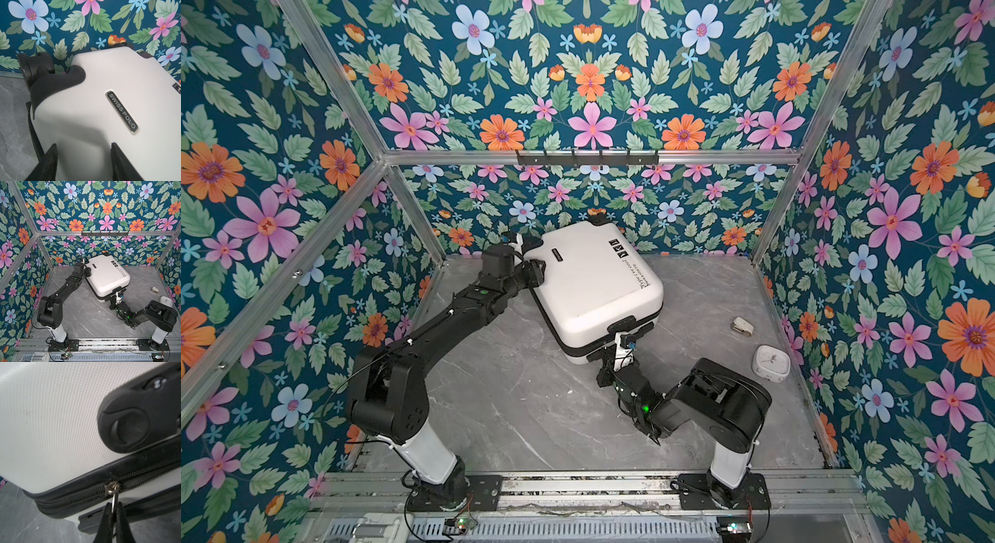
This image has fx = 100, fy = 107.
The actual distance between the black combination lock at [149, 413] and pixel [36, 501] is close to 5.2 inches.
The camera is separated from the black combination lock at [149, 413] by 2.1 inches.
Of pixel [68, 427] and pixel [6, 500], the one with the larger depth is pixel [6, 500].
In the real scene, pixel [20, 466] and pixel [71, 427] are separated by 2.2 inches, point to point.
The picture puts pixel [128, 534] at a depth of 2.4 inches.
